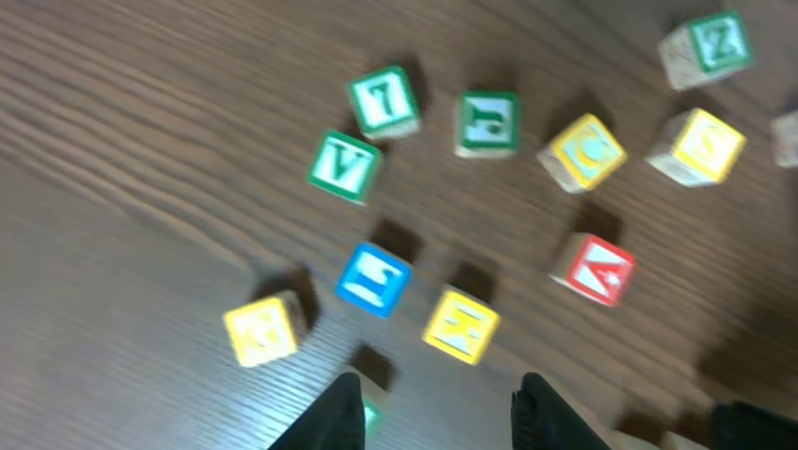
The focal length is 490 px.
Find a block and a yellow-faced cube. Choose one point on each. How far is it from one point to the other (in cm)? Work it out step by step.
Block: at (582, 155), depth ≈ 25.6 cm
Yellow-faced cube: at (463, 325), depth ≈ 25.4 cm
Difference across the image ≈ 10.9 cm
Depth difference = 25.6 - 25.4 = 0.2 cm
Distance = √(difference across the image² + depth difference²) = √(10.9² + 0.2²) = 10.9 cm
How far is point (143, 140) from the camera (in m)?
0.278
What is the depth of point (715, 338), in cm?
28.9
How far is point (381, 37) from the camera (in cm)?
28.3
